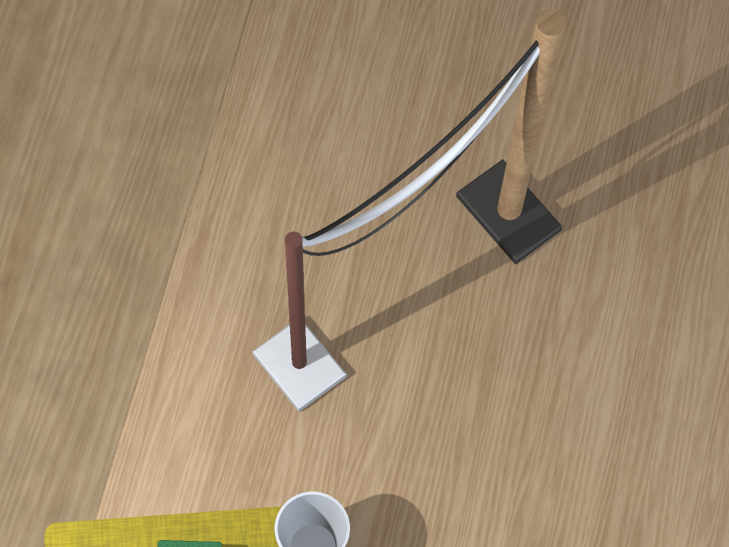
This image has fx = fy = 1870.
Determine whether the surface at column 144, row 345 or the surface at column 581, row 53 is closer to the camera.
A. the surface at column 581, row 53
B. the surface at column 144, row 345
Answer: A
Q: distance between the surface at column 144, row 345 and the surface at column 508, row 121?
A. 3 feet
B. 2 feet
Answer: A
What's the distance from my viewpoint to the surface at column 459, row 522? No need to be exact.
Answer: 6 feet.
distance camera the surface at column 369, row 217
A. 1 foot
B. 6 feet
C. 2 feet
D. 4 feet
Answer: B
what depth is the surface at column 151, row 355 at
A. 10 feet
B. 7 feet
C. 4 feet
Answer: B
